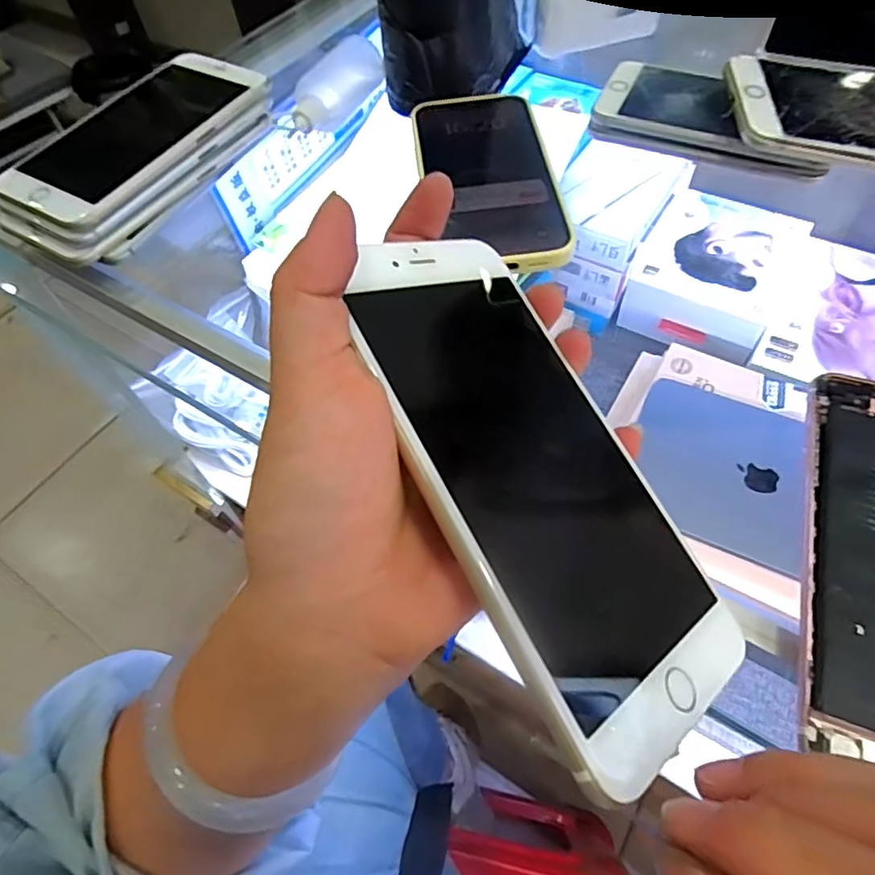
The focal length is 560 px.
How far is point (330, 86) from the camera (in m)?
0.35
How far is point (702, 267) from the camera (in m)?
0.57
